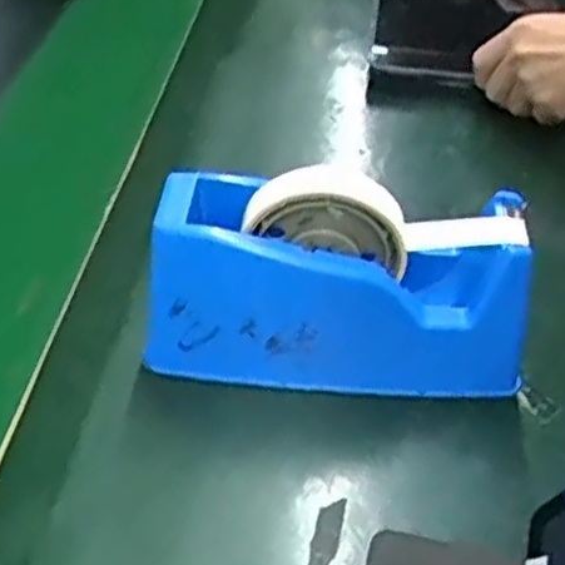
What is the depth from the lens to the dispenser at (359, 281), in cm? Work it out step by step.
Edges: (150, 266), (528, 292)
Actual size parallel to the image plane ≈ 20.3 cm
Apparent size = √((528 - 150)² + (292 - 266)²) = 379 px
Focal length ≈ 870 px
Distance from the camera = focal length · actual size / apparent size = 870 · 20.3 / 379 = 46.6 cm
